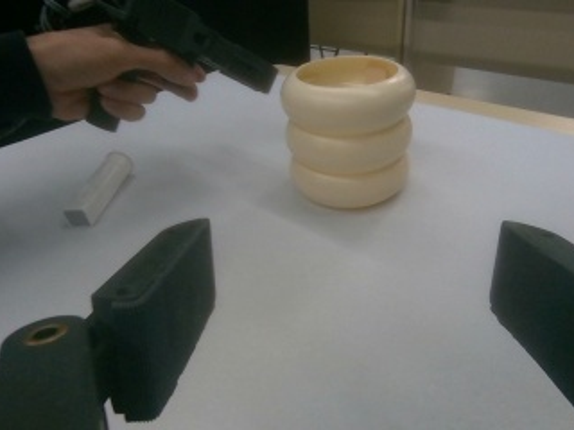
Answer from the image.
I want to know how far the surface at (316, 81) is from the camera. 32.3 cm
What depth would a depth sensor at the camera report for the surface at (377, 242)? 28.5 cm
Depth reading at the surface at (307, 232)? 30.4 cm
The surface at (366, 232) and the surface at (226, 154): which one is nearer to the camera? the surface at (366, 232)
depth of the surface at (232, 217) 32.8 cm
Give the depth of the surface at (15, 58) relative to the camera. 27.9 cm
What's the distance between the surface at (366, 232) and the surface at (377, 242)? 1.5 cm
